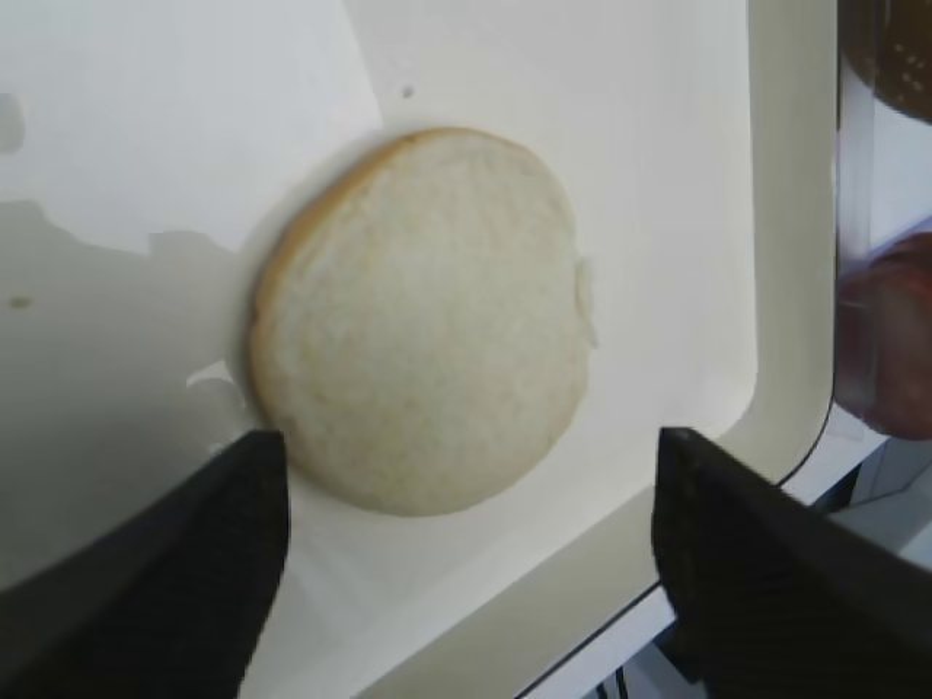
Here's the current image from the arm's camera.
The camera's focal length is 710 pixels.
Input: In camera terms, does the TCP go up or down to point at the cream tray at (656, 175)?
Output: up
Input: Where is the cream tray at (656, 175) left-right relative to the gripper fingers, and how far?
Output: right: 57 millimeters
